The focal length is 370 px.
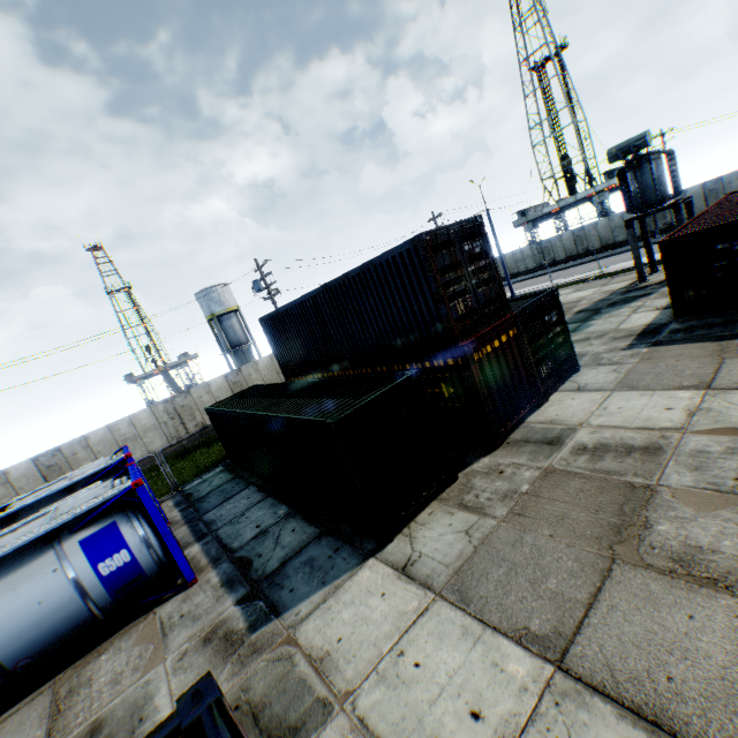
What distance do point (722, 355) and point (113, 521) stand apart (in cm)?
1623

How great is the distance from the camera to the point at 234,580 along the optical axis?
28.9ft

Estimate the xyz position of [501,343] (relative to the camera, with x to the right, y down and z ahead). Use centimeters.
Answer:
(372, -73, 1039)

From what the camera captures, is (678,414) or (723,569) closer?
(723,569)

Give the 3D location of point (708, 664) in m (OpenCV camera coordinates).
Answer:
(3.74, 3.25, 4.06)

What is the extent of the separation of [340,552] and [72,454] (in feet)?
68.3

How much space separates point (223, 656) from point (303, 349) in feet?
38.3

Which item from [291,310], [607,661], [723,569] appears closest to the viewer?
[607,661]

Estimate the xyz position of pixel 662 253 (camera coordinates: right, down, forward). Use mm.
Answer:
(10693, -4223, 13445)

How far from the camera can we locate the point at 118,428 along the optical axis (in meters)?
22.5

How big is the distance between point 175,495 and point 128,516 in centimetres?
855

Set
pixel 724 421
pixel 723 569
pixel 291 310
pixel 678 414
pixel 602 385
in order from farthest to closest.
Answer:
pixel 291 310 > pixel 602 385 > pixel 678 414 > pixel 724 421 > pixel 723 569

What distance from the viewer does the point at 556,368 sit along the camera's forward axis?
1205cm

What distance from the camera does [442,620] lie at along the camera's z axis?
577 centimetres

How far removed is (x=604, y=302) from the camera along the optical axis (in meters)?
20.0

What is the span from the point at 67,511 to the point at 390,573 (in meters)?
7.73

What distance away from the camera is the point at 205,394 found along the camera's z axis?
2544 cm

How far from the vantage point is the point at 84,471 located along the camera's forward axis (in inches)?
523

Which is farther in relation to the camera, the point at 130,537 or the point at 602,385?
the point at 602,385

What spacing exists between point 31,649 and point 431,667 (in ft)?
27.5

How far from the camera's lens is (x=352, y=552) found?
320 inches

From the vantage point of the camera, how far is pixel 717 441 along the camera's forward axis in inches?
283

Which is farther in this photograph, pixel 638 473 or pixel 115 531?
pixel 115 531
